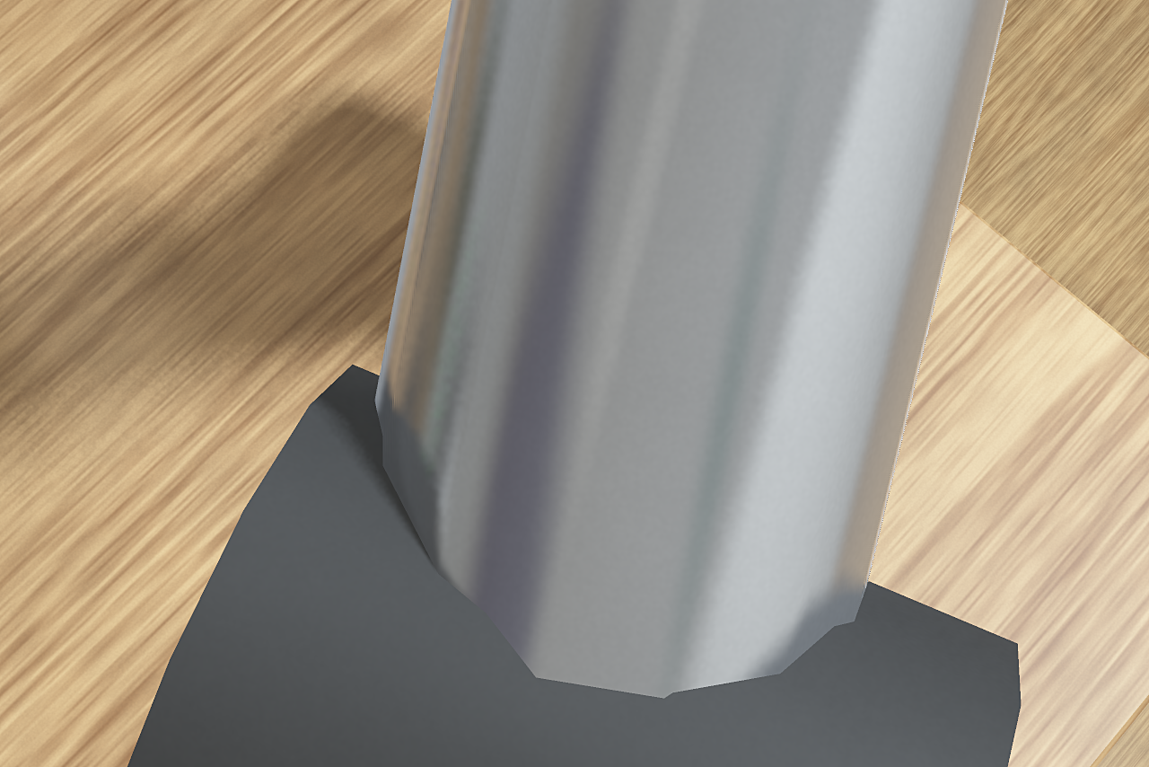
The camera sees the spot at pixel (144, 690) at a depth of 70.9 centimetres.
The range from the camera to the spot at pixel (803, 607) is 23.4 centimetres.
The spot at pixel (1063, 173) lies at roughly 173.6 centimetres from the camera.
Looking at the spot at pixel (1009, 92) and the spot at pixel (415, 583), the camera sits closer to the spot at pixel (415, 583).
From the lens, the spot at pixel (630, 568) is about 22.6 centimetres away.
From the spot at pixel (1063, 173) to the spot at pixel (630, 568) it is 157.1 centimetres.
